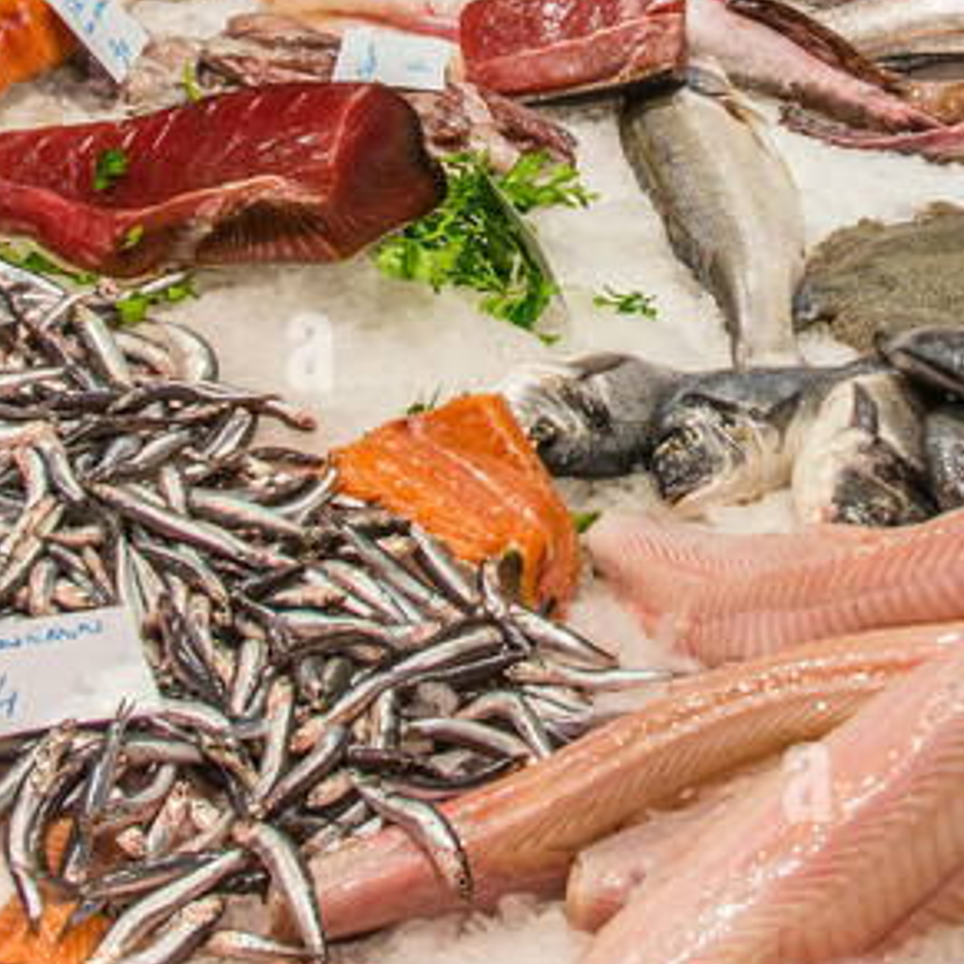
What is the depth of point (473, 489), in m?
2.740
